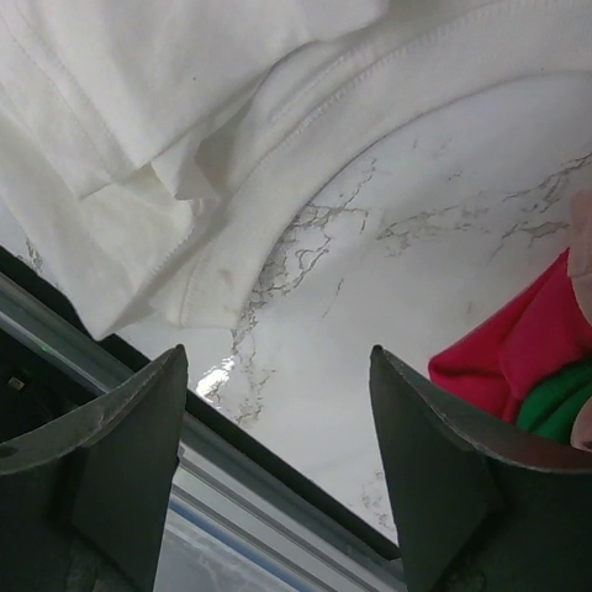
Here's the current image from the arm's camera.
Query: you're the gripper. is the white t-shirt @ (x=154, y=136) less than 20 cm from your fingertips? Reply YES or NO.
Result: YES
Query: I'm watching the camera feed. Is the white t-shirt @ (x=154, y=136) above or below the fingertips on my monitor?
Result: above
